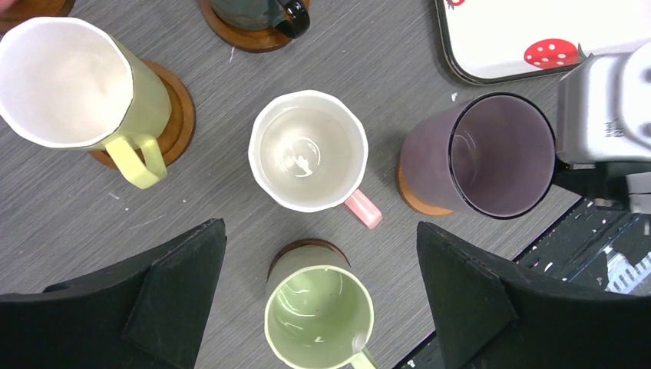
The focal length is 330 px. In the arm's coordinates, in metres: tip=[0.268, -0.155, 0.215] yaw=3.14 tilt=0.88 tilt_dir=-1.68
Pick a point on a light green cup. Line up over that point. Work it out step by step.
Light green cup: pixel (319, 304)
Going straight down, the gripper lands at: (307, 213)
Error right in the image ≈ 0.020 m
Error up in the image ≈ -0.104 m
Image right, in the arm's axes = (cos(yaw), sin(yaw)) = (cos(3.14), sin(3.14)) = (-1.000, 0.002)
Image up, in the arm's axes = (-sin(yaw), cos(yaw)) = (-0.002, -1.000)
Move = error right × image right + error up × image up = 0.020 × (-1.000, 0.002) + (-0.104) × (-0.002, -1.000) = (-0.020, 0.104) m
Target = tip + move = (0.268, -0.155) + (-0.020, 0.104) = (0.248, -0.051) m
Distance to move = √((-0.020)² + 0.104²) = 0.106 m
Lined up to begin with (within 0.02 m)? 0.106 ≥ 0.02, so no
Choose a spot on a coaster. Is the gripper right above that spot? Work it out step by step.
Coaster: pixel (175, 138)
Going straight down, the gripper lands at: (307, 213)
Error right in the image ≈ -0.122 m
Error up in the image ≈ 0.066 m
Image right, in the arm's axes = (cos(yaw), sin(yaw)) = (cos(3.14), sin(3.14)) = (-1.000, 0.002)
Image up, in the arm's axes = (-sin(yaw), cos(yaw)) = (-0.002, -1.000)
Move = error right × image right + error up × image up = -0.122 × (-1.000, 0.002) + 0.066 × (-0.002, -1.000) = (0.122, -0.066) m
Target = tip + move = (0.268, -0.155) + (0.122, -0.066) = (0.390, -0.221) m
Distance to move = √(0.122² + (-0.066)²) = 0.139 m
Lined up (within 0.02 m)? 0.139 ≥ 0.02, so no
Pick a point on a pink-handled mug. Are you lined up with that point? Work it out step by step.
Pink-handled mug: pixel (308, 145)
Going straight down, the gripper lands at: (307, 213)
Error right in the image ≈ 0.008 m
Error up in the image ≈ 0.060 m
Image right, in the arm's axes = (cos(yaw), sin(yaw)) = (cos(3.14), sin(3.14)) = (-1.000, 0.002)
Image up, in the arm's axes = (-sin(yaw), cos(yaw)) = (-0.002, -1.000)
Move = error right × image right + error up × image up = 0.008 × (-1.000, 0.002) + 0.060 × (-0.002, -1.000) = (-0.008, -0.060) m
Target = tip + move = (0.268, -0.155) + (-0.008, -0.060) = (0.260, -0.215) m
Distance to move = √((-0.008)² + (-0.060)²) = 0.061 m
Lined up (within 0.02 m)? 0.061 ≥ 0.02, so no
